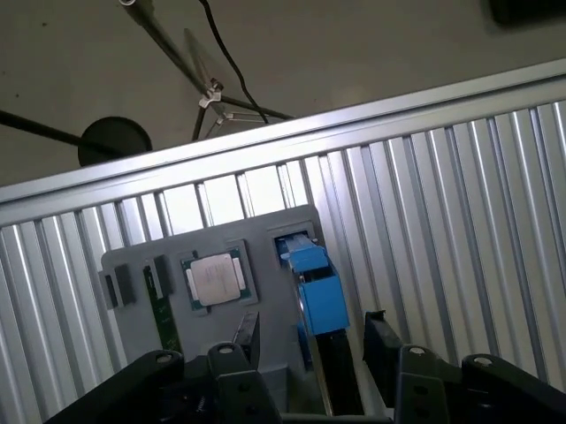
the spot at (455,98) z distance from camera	32.7 centimetres
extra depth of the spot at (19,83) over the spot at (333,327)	95.1 centimetres
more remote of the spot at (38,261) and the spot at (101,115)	the spot at (101,115)
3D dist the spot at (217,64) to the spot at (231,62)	7.3 centimetres
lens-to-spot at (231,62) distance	106.2 centimetres
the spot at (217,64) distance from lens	111.1 centimetres
